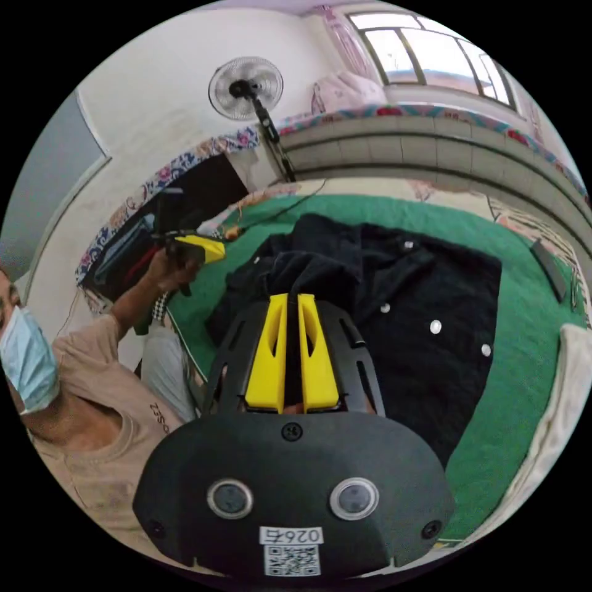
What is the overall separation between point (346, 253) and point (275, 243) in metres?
0.255

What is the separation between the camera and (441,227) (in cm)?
40.2

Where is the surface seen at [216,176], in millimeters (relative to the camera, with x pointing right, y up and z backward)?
(-715, 1096, -1216)

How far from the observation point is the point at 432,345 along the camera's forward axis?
26.3 cm

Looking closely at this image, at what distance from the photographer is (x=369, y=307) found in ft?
1.211

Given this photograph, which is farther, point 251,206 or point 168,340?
point 251,206

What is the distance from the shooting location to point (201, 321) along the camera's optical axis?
573mm

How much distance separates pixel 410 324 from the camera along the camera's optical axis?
30.6cm

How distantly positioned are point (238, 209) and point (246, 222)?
317mm

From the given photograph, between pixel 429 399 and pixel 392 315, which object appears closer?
pixel 429 399

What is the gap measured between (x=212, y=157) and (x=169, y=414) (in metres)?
1.782

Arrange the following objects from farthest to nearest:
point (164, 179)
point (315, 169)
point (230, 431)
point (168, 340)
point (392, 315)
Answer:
1. point (315, 169)
2. point (164, 179)
3. point (168, 340)
4. point (392, 315)
5. point (230, 431)

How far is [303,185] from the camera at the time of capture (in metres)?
1.005

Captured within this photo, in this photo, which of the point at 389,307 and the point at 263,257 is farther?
the point at 263,257

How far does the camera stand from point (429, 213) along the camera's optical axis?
0.453m

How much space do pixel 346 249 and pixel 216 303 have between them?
19.28 inches

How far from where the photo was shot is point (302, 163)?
150.4cm

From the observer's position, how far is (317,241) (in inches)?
21.62

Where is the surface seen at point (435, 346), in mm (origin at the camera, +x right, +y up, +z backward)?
(266, -90, -260)

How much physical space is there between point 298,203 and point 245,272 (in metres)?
0.501

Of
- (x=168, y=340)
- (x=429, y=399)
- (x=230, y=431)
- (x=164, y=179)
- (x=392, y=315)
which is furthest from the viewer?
(x=164, y=179)

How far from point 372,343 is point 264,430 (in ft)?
1.061

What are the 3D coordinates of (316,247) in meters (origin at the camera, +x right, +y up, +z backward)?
(0.064, 0.166, -0.535)
